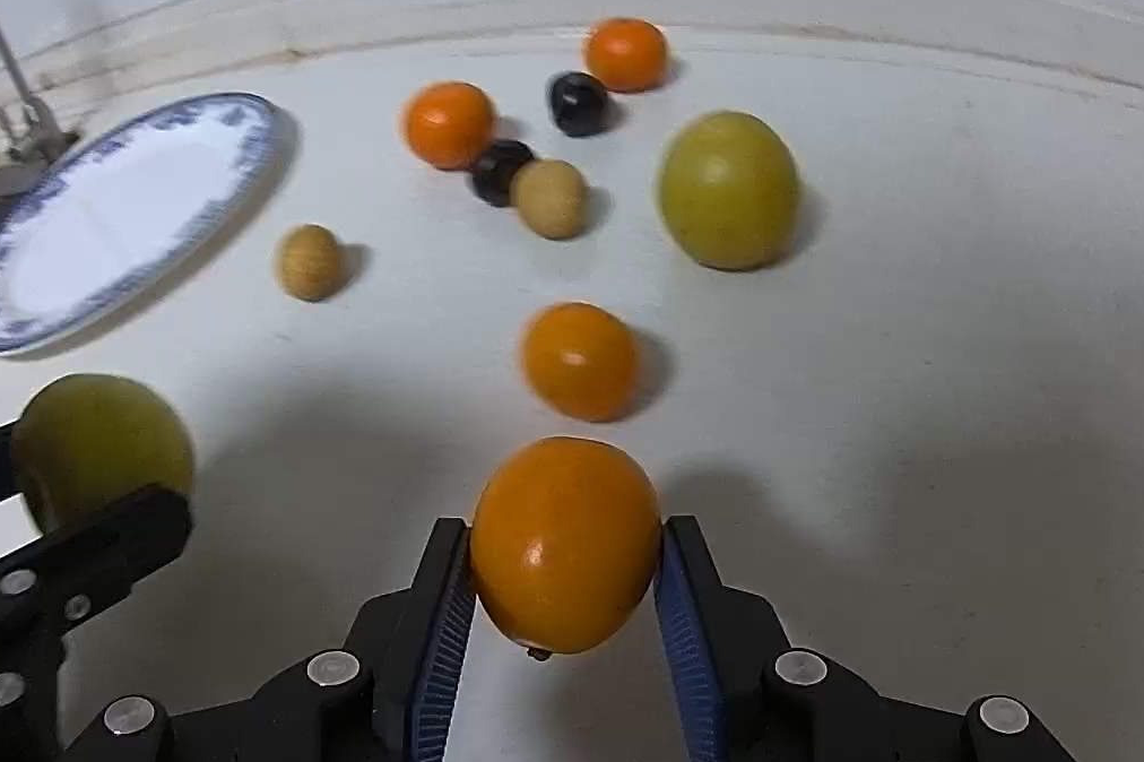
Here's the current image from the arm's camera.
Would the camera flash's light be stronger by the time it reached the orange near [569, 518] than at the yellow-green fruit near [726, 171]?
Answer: yes
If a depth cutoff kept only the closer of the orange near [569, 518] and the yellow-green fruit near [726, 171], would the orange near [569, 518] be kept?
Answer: yes
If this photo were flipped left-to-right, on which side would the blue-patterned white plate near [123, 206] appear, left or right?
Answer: right
